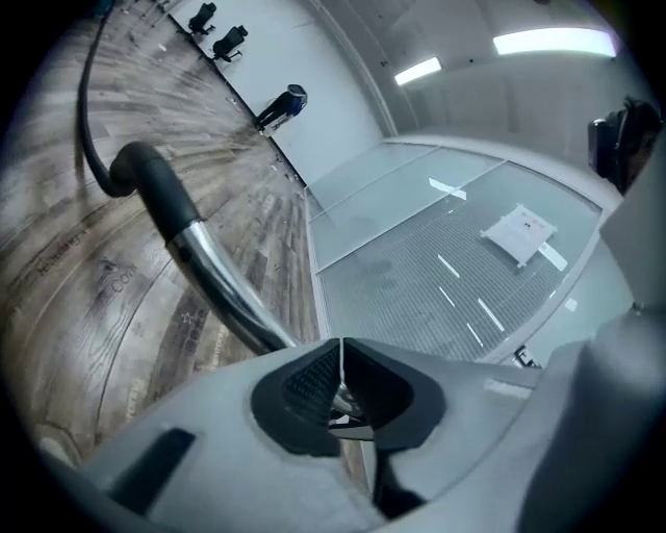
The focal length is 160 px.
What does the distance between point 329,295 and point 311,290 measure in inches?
5.77

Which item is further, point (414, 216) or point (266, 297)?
point (414, 216)

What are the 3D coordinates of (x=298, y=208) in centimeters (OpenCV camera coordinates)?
(-61.0, -87.1, 224.1)

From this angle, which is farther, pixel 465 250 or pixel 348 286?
pixel 348 286

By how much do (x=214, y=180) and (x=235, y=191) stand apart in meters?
0.17

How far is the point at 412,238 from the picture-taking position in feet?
3.67

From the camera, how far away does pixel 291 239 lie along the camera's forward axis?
141.2 cm

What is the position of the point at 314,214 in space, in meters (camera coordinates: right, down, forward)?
(-0.371, -0.800, 2.348)

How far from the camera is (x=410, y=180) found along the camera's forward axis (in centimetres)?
161.5

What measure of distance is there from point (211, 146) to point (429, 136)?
133.33 inches

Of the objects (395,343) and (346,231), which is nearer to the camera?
(395,343)

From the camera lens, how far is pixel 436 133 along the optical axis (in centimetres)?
219.0

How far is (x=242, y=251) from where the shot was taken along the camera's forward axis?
73.6 centimetres

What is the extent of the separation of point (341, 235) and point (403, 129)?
3867mm

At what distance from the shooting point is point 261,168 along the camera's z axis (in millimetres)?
1642

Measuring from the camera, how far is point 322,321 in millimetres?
1069

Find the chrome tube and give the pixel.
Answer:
(208, 261)

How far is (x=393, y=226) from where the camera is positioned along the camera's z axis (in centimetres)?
130.2
